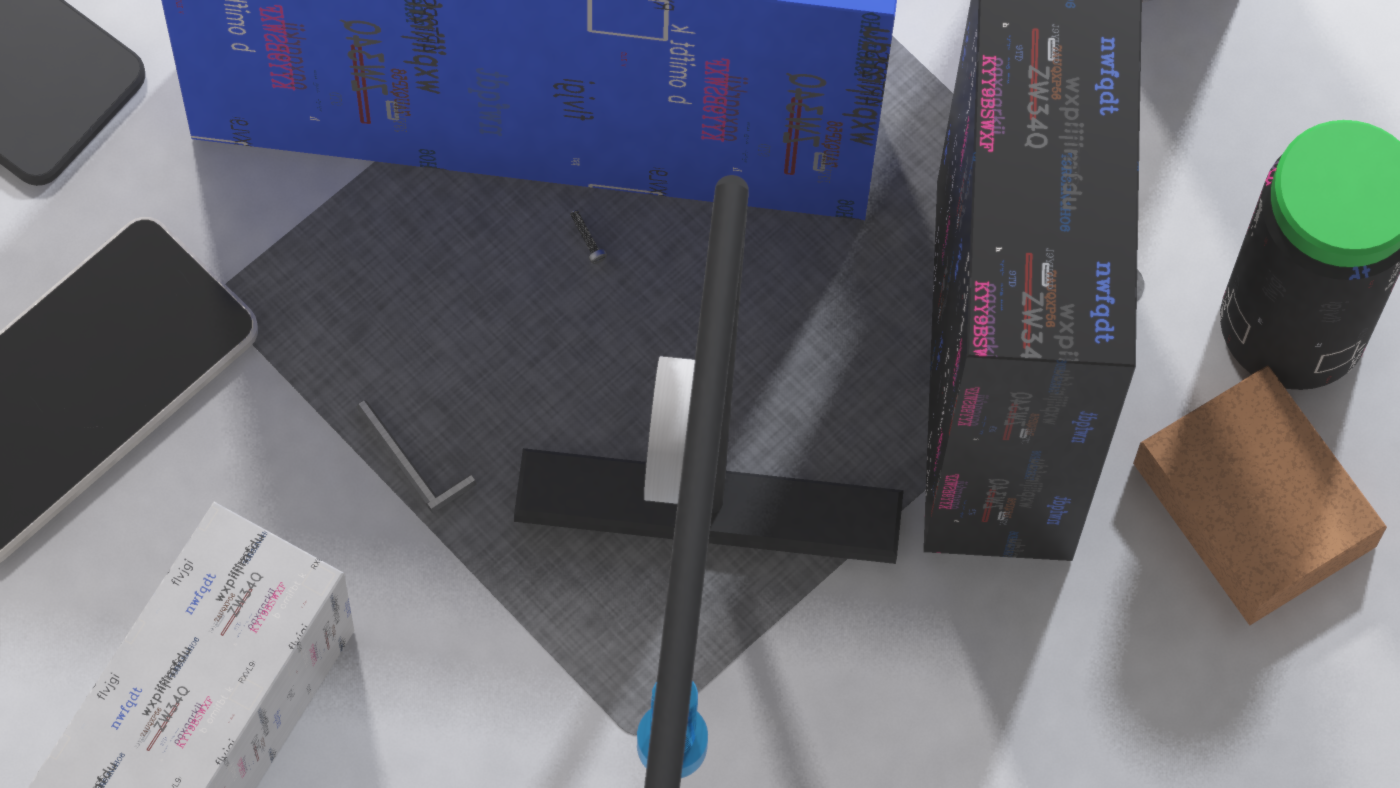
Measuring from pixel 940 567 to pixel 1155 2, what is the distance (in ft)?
0.929

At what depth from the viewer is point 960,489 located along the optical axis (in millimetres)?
1631

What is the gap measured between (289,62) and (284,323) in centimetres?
11.9

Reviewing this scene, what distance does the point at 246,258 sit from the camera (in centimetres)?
174.6

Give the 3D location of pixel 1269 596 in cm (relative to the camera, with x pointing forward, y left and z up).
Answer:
(167.3, -23.3, -8.3)

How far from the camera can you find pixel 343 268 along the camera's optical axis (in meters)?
1.745

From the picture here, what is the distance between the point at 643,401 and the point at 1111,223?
27.8cm

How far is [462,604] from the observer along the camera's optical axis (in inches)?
66.58

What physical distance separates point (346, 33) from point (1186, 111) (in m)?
0.380

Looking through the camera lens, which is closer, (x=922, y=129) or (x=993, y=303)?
(x=993, y=303)

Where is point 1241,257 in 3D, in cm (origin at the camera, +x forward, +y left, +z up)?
(168.2, -22.3, 5.6)

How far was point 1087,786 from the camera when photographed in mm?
1668

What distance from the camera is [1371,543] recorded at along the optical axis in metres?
1.696

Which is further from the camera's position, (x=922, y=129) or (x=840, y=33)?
(x=922, y=129)

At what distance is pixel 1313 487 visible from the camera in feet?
5.547

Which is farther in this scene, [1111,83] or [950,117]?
[950,117]

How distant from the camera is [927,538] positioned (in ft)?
5.534

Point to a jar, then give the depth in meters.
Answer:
(1317, 256), 1.611 meters
